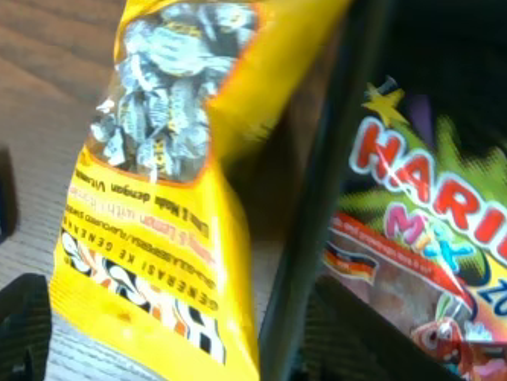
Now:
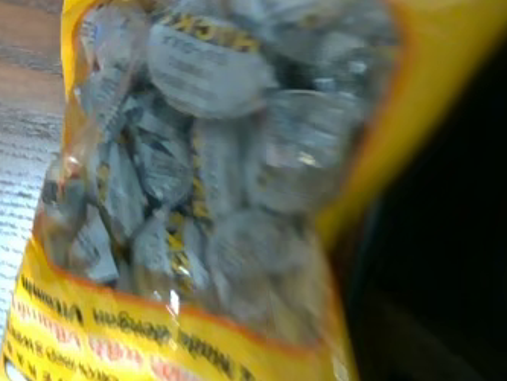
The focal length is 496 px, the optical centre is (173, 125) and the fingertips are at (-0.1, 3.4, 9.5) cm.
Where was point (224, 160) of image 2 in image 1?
[184, 98]
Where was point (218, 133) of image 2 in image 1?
[183, 83]
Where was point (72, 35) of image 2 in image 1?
[120, 38]
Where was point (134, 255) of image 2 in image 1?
[137, 156]
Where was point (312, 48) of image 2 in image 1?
[229, 36]
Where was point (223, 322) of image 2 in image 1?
[175, 186]
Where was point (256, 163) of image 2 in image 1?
[200, 99]
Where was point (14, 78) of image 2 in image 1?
[88, 68]
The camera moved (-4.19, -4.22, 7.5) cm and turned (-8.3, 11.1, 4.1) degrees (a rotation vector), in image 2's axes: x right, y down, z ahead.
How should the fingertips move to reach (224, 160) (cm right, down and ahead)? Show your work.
Same point in image 1: (184, 98)
Lens distortion: small
With the camera's turn undone = (184, 98) rotated by (8.3, -11.1, -4.1) degrees = (82, 26)
Disparity in x = 82 - 224 = -142 px
Pixels from centre = 82 - 173 = -91 px
Depth = (focal length · move right - pixels from centre · move ahead) / disparity = (496 · (-4.19) - (-91) · 7.5) / (-142) = (-2078.24 - (-682.5)) / (-142) = -1395.74 / (-142) = 9.8 cm
Right of the camera = (x - centre x) · depth / focal length = (224 - 173) · 9.8 / 496 = 1.0 cm
Down from the camera = (y - centre y) · depth / focal length = (160 - 125) · 9.8 / 496 = 0.7 cm
Offset = (right, down, depth) - fingertips = (1.0, 0.7, 9.8) - (-0.1, 3.4, 9.5) = (1.1, -2.7, 0.3) cm
Would the fingertips close on that exact spot? no
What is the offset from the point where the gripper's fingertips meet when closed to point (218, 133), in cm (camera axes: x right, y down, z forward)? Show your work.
Same point in image 1: (183, 83)
Lens distortion: small
With the camera's turn undone = (183, 83) rotated by (8.3, -11.1, -4.1) degrees = (79, 11)
Disparity in x = 79 - 218 = -139 px
Pixels from centre = 79 - 173 = -94 px
Depth = (focal length · move right - pixels from centre · move ahead) / disparity = (496 · (-4.19) - (-94) · 7.5) / (-139) = (-2078.24 - (-705)) / (-139) = -1373.24 / (-139) = 9.9 cm
Right of the camera = (x - centre x) · depth / focal length = (218 - 173) · 9.9 / 496 = 0.9 cm
Down from the camera = (y - centre y) · depth / focal length = (133 - 125) · 9.9 / 496 = 0.2 cm
Offset = (right, down, depth) - fingertips = (0.9, 0.2, 9.9) - (-0.1, 3.4, 9.5) = (1.0, -3.2, 0.4) cm
Would the fingertips close on that exact spot? no
